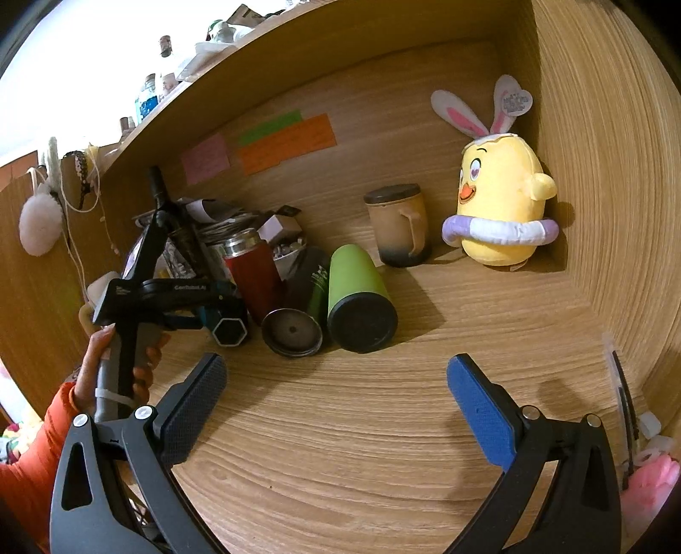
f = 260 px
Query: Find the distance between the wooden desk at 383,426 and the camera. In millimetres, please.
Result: 172 millimetres
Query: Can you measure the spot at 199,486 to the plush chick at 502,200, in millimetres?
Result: 409 millimetres
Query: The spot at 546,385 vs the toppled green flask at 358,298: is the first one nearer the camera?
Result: yes
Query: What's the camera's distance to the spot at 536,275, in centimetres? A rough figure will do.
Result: 27 centimetres
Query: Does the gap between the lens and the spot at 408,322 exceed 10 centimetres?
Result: yes
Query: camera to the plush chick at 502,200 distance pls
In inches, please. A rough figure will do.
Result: 10 inches
